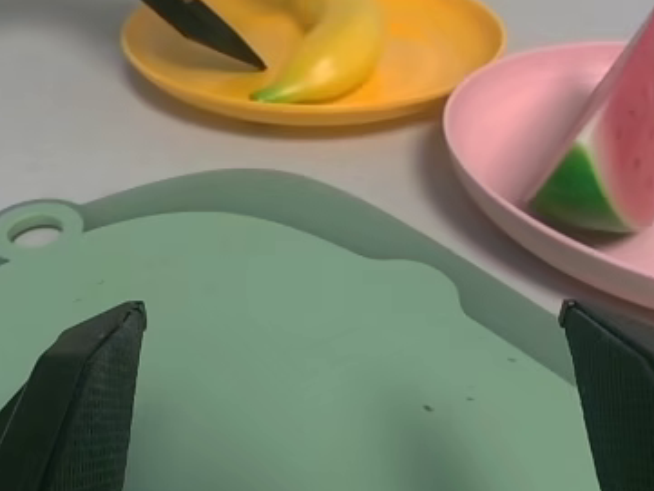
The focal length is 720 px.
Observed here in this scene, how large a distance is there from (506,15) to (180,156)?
23.3 cm

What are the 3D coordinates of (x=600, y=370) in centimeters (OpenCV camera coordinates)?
(4.3, 2.0, 11.3)

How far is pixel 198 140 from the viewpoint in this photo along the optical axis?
318mm

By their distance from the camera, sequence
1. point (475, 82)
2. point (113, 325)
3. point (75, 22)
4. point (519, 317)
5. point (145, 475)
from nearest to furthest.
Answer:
point (113, 325)
point (145, 475)
point (519, 317)
point (475, 82)
point (75, 22)

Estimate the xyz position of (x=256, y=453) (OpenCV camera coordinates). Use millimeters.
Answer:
(-18, 54, 182)

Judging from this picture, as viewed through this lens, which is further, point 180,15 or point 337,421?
point 180,15

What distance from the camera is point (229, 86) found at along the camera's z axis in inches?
13.95

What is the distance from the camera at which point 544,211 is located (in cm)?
24.8

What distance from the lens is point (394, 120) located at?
335mm

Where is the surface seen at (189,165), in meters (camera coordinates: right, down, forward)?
(-0.058, -0.033, 0.300)

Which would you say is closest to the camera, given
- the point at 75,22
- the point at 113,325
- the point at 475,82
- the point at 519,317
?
the point at 113,325

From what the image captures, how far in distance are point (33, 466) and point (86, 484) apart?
12 mm

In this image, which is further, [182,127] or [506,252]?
[182,127]

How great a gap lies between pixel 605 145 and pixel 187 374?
0.476 ft

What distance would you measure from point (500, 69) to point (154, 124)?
0.530 feet

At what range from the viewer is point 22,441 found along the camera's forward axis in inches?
3.30

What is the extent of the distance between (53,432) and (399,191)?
214 mm

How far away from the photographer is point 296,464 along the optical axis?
0.179m

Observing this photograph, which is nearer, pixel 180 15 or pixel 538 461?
pixel 538 461

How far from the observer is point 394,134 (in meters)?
0.323

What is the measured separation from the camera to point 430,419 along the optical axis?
0.629 ft

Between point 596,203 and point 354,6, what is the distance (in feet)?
0.628

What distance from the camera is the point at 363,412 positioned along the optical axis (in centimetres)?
19.3
